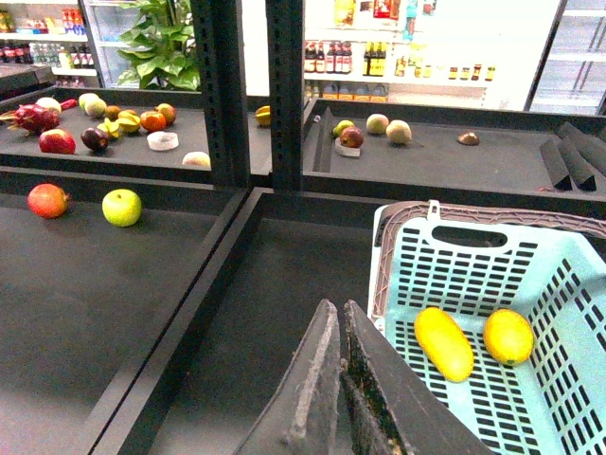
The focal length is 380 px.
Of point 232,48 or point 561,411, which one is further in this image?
point 232,48

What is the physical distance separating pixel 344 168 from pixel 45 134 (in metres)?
0.918

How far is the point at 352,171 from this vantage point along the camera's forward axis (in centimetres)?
115.2

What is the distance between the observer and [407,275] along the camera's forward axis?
60.1 cm

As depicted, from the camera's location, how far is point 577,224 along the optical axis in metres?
0.340

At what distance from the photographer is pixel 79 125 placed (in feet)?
4.790

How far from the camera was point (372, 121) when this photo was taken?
1445 millimetres

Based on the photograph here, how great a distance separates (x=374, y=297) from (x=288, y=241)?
1.546 ft

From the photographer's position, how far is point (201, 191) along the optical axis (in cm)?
88.5

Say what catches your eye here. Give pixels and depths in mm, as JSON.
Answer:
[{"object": "mango", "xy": [443, 343], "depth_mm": 538}, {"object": "basket", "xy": [569, 283], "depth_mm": 506}, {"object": "red apple", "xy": [48, 200], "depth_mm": 864}]

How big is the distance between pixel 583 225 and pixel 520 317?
261 millimetres

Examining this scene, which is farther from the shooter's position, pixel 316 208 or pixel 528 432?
pixel 316 208

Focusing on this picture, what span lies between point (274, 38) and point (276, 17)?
0.035 m

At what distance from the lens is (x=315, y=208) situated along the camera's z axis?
2.872 ft

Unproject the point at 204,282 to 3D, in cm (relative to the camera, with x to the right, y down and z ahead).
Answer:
(-15.9, 8.0, 61.5)

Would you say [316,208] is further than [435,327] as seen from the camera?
Yes

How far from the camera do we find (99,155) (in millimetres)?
1214

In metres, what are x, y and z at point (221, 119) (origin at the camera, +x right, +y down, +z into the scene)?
(-0.173, -0.240, 0.802)
